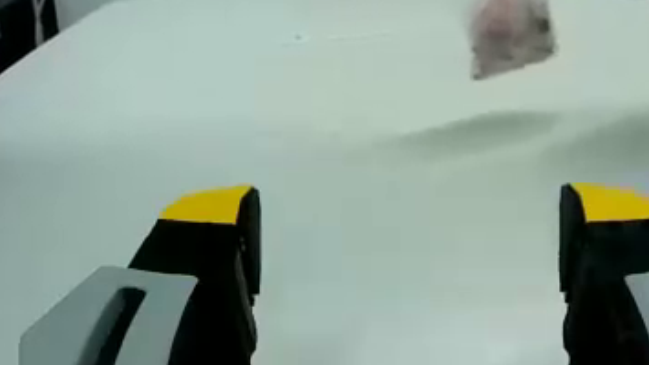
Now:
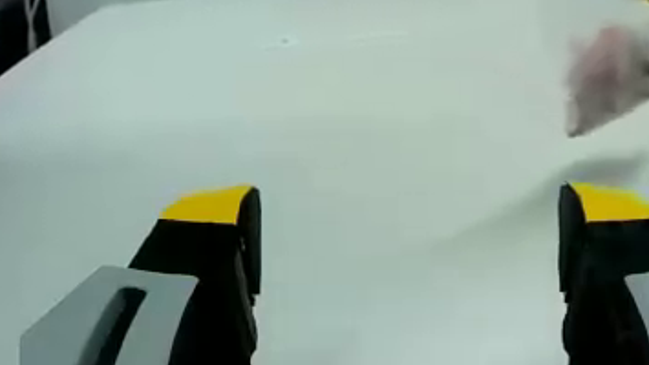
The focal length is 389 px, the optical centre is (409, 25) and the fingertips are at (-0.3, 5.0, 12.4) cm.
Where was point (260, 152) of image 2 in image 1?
[263, 150]
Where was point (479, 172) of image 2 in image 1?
[491, 173]
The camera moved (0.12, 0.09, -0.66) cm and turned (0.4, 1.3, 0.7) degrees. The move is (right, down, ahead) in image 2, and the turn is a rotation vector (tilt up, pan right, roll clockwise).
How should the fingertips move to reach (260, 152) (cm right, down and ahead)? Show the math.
Match in image 1: (263, 150)
Lens distortion: too large to triangulate
Depth ≈ 30.1 cm
Right of the camera ≈ -12.6 cm
Down from the camera ≈ 10.8 cm
From the fingertips = (right, down, depth) − fingertips = (-12.6, 10.8, 30.1) − (-0.3, 5.0, 12.4) = (-12.3, 5.8, 17.7) cm
Between the fingers? no
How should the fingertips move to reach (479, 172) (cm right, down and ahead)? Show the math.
Match in image 1: (491, 173)
Lens distortion: small
With the camera's turn undone = (491, 173) rotated by (-0.4, -1.3, -0.7) degrees = (484, 174)
Disparity in x = 484 − 479 = 5 px, too small to triangulate
Depth ≈ 28.1 cm
Right of the camera ≈ 5.4 cm
Down from the camera ≈ 11.3 cm
From the fingertips = (right, down, depth) − fingertips = (5.4, 11.3, 28.1) − (-0.3, 5.0, 12.4) = (5.7, 6.3, 15.7) cm
Between the fingers? no
